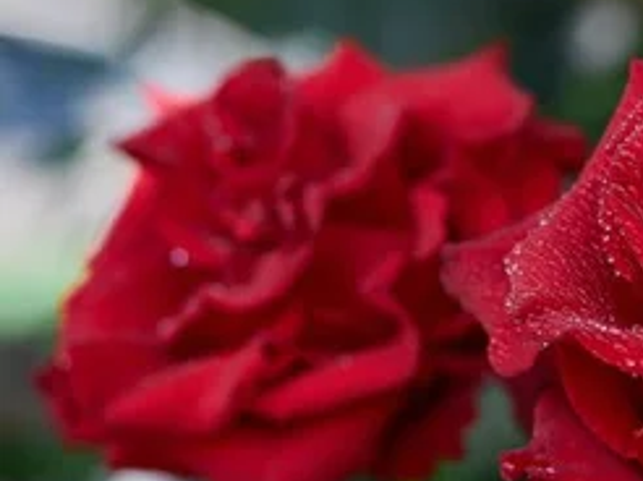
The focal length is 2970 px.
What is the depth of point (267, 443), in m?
0.540
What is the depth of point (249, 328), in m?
0.548
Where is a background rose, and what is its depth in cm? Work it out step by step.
Pixel: (299, 275)
Opposite edges: (111, 464), (503, 77)
Apparent size = √((503 - 111)² + (464 - 77)²) = 551 px
Physical size ≈ 10.2 cm
Distance from the camera = focal length · physical size / apparent size = 2970 · 10.2 / 551 = 55.0 cm
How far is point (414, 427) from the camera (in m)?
0.551
